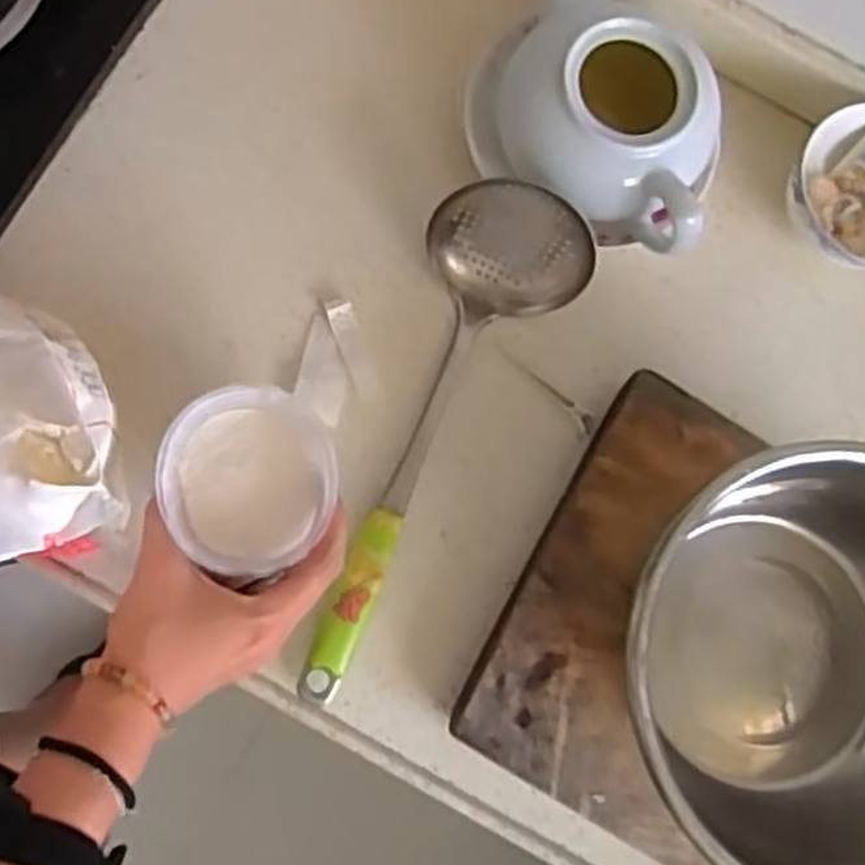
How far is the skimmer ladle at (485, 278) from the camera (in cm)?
58.9
